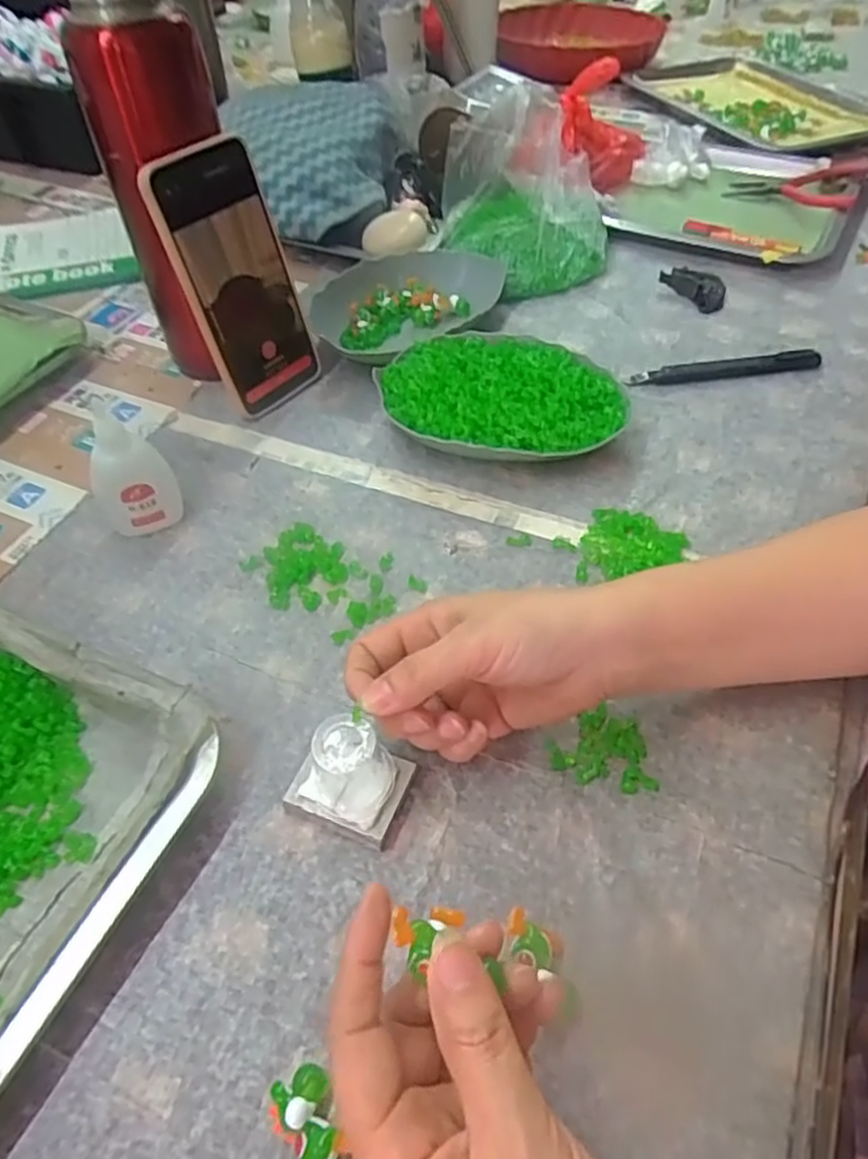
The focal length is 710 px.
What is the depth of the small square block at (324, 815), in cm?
32.7
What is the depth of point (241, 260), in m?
0.467
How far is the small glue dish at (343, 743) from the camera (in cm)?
29.9
